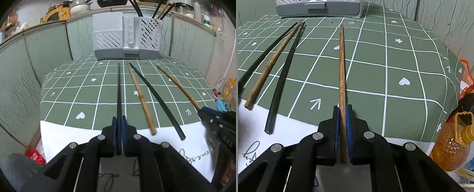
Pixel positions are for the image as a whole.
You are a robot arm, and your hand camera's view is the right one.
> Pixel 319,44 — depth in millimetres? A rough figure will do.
Roughly 200 mm.
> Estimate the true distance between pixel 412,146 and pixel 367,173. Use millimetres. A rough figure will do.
Roughly 48 mm.
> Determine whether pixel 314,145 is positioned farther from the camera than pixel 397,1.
No.
